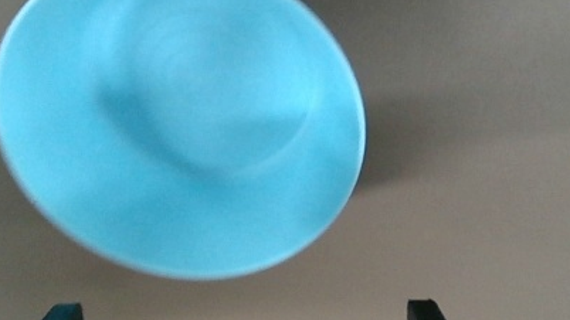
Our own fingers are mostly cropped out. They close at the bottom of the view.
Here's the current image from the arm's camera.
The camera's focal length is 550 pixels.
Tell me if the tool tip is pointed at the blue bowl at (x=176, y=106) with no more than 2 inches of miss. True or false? False.
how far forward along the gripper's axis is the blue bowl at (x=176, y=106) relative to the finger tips 6.6 centimetres.
